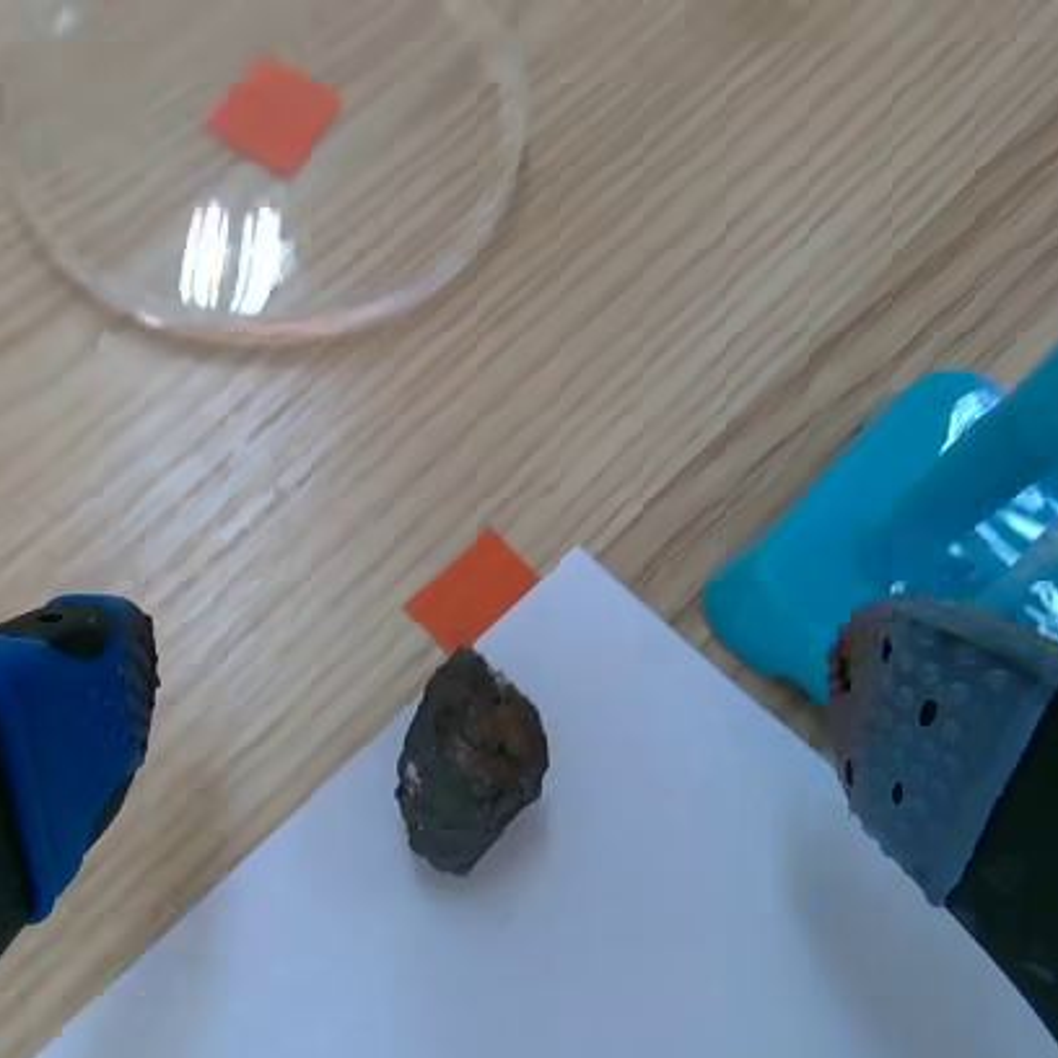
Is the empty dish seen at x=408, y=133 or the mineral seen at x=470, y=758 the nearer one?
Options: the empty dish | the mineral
the mineral
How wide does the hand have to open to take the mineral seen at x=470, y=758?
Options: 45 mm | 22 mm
22 mm
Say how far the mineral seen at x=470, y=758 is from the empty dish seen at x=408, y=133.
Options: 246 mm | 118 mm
118 mm
